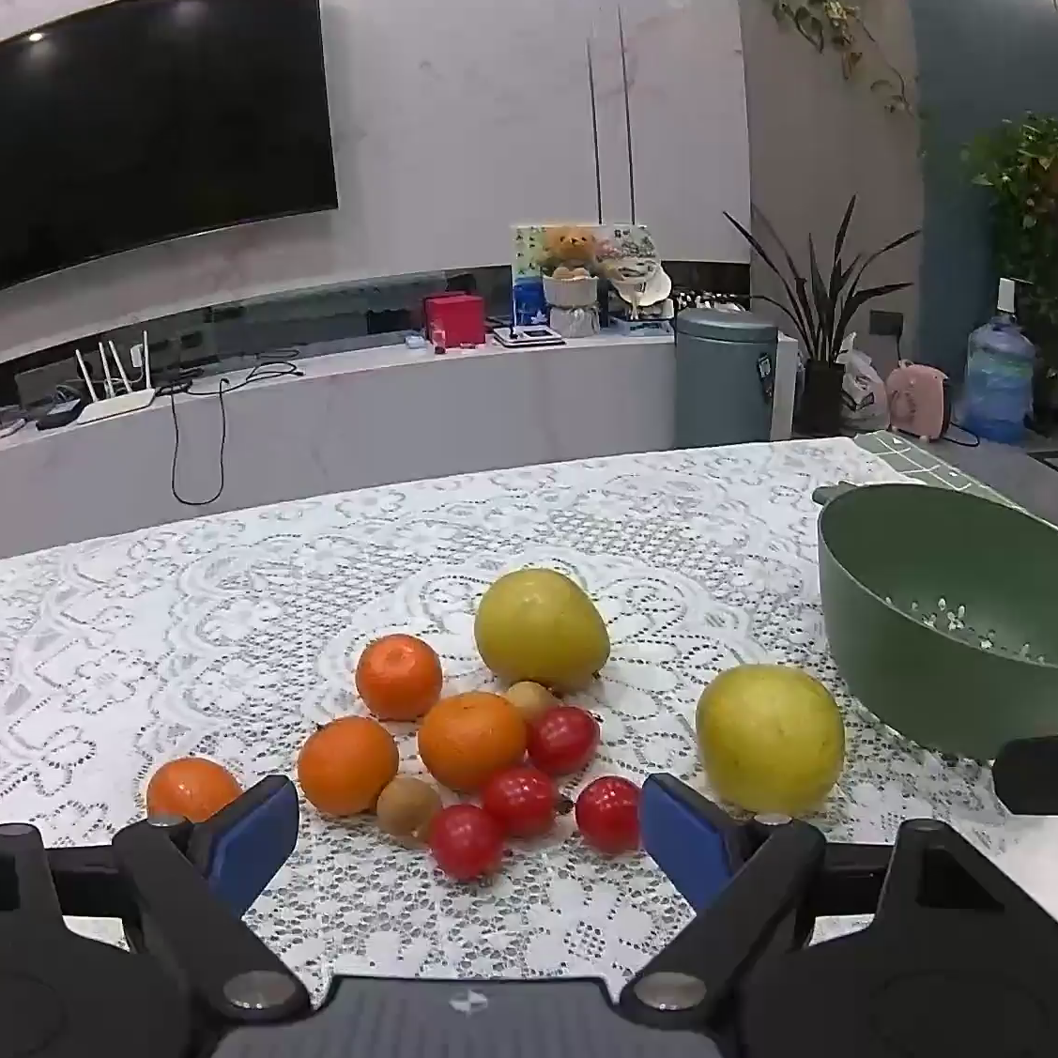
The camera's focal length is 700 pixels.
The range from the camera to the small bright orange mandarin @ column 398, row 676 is 34.2 cm.
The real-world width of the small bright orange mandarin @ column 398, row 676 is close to 4.3 cm.
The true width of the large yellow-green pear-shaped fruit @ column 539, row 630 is 6.8 cm.
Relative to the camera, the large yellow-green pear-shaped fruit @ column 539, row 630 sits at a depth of 33.7 cm.
